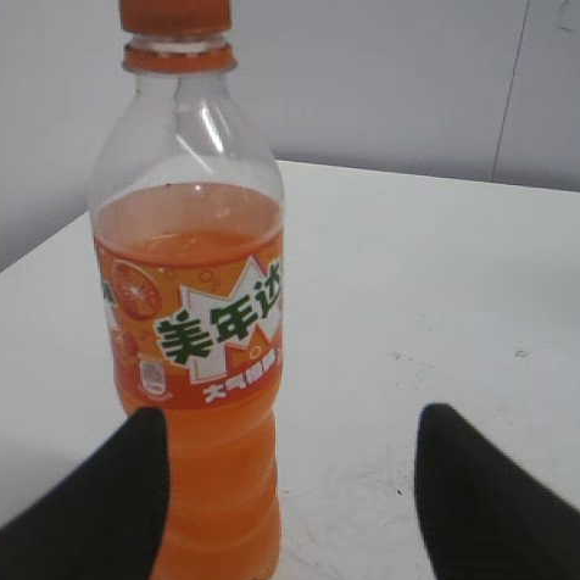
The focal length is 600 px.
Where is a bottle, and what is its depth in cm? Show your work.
Position in the image: (188, 195)
Edges: (104, 292), (280, 292)
Apparent size = 280 - 104 = 176 px
Actual size ~ 5.4 cm
Depth = focal length * actual size / apparent size = 600 * 5.4 / 176 = 18.4 cm
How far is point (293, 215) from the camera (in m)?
0.57
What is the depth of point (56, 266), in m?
0.47
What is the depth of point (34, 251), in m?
0.49
